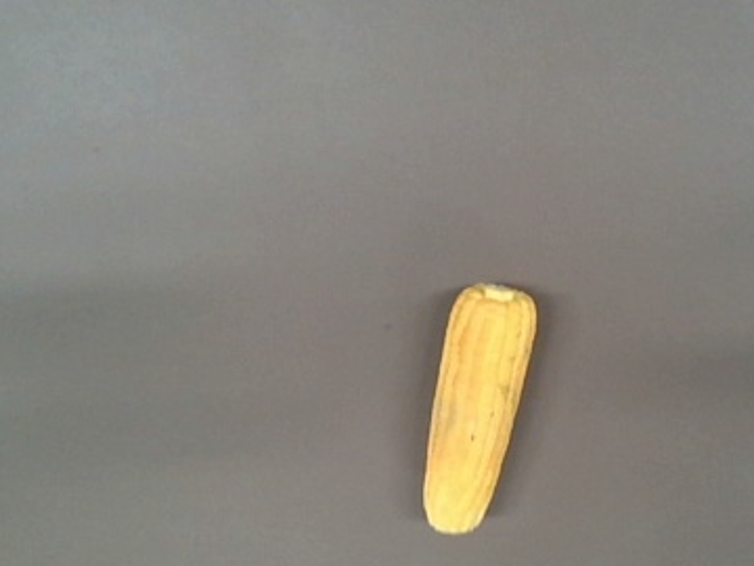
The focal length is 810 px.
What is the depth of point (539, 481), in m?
0.52
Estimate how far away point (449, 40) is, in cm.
45.8
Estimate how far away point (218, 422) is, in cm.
53.8
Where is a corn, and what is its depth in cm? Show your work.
Location: (491, 323)
Opposite edges: (434, 402), (514, 418)
Size in the image = sqrt((514 - 434)^2 + (418 - 402)^2) = 82 px
Actual size: about 4.8 cm
Depth = focal length * actual size / size in the image = 810 * 4.8 / 82 = 47.4 cm
